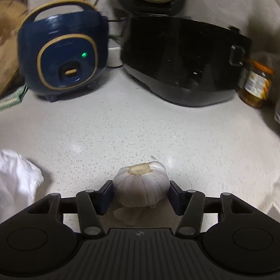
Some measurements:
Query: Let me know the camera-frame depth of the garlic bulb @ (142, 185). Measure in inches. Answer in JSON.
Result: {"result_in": 4.8}
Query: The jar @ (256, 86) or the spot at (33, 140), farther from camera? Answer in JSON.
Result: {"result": "jar @ (256, 86)"}
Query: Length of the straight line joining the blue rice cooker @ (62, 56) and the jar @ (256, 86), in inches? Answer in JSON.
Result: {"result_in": 17.5}
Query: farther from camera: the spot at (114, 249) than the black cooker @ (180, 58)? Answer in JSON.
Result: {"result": false}
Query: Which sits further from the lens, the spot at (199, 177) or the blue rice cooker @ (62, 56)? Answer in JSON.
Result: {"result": "blue rice cooker @ (62, 56)"}
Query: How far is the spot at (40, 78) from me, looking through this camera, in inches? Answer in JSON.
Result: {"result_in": 9.8}
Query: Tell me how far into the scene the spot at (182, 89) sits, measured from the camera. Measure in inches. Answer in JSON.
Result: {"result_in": 11.1}
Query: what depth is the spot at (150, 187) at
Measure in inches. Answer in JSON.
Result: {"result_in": 4.7}
